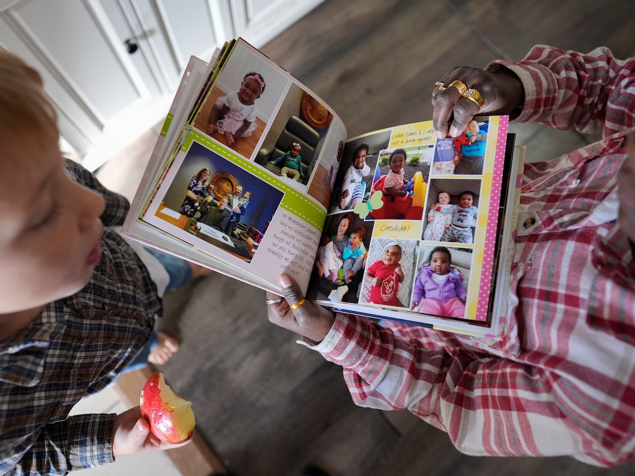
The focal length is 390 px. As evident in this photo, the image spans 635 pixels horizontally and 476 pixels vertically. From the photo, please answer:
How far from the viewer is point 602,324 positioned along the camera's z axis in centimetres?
44

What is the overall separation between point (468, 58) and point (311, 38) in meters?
0.47

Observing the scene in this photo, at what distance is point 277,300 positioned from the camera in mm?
628

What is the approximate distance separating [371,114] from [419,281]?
74cm

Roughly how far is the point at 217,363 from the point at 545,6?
4.50 feet

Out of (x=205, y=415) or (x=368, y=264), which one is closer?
(x=368, y=264)

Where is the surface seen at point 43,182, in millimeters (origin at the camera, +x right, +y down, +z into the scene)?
(-275, -56, 390)

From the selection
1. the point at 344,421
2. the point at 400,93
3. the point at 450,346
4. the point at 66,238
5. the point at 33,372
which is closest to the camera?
the point at 66,238

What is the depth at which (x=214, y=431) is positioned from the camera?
96cm

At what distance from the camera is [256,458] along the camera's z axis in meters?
0.95

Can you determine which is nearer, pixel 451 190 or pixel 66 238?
pixel 66 238

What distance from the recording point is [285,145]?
585 mm

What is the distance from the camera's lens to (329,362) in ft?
3.28

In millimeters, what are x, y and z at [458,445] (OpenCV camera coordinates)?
(198, 291, 546)

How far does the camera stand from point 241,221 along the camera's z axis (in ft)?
1.81

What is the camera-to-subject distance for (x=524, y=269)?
527mm

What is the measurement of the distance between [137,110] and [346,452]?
1.05 metres

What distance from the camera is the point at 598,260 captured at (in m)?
0.45

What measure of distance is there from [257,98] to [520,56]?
0.91 m

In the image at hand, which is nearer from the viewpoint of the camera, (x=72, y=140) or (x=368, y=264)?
(x=368, y=264)

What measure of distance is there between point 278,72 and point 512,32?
2.99ft

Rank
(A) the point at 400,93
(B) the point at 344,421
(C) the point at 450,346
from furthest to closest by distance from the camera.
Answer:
(A) the point at 400,93, (B) the point at 344,421, (C) the point at 450,346

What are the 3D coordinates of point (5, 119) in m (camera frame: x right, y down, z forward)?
(-0.29, -0.11, 0.36)
